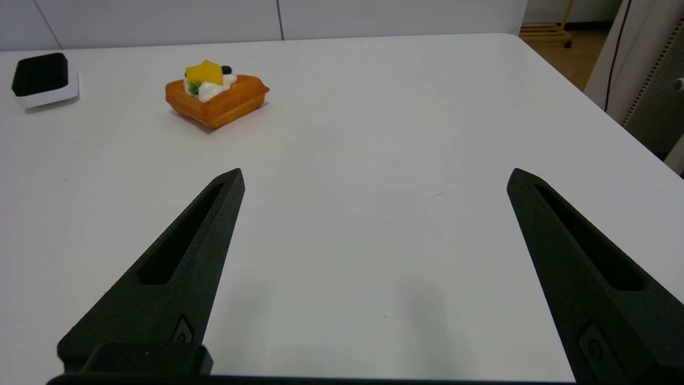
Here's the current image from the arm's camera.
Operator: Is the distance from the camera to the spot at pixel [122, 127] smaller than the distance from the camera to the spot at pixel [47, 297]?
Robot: No
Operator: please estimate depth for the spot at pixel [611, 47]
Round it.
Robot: 121 cm.
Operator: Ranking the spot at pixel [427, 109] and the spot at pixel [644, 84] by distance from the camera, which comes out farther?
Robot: The spot at pixel [644, 84] is the farther one.
